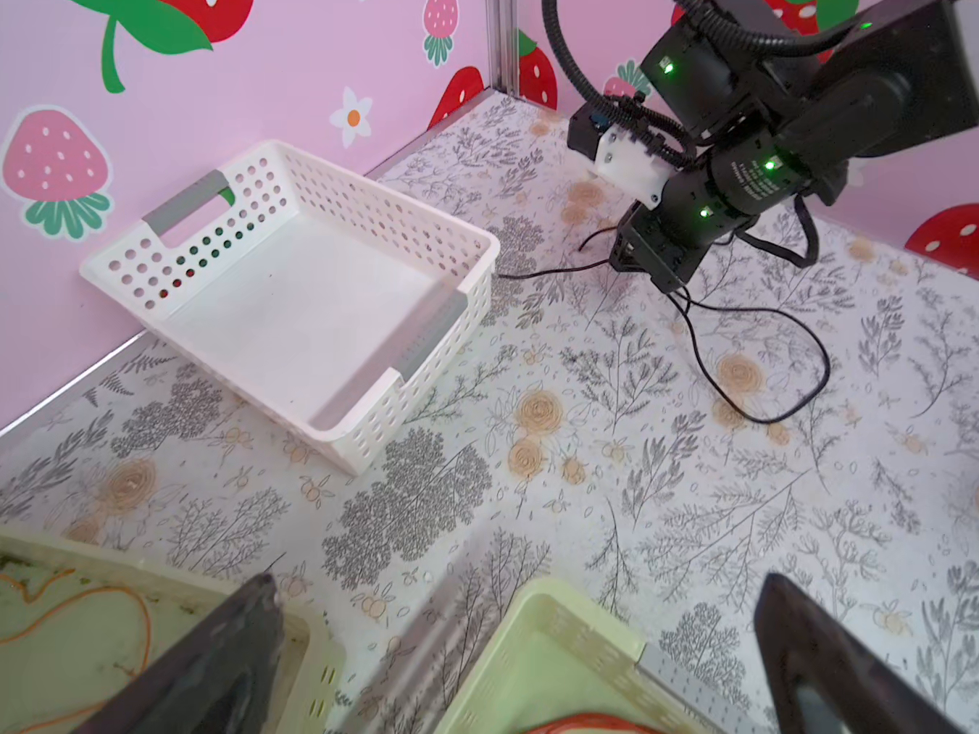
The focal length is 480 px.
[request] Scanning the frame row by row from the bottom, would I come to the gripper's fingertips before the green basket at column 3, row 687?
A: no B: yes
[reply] A
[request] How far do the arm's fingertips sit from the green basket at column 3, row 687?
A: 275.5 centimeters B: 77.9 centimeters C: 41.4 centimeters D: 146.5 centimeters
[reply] C
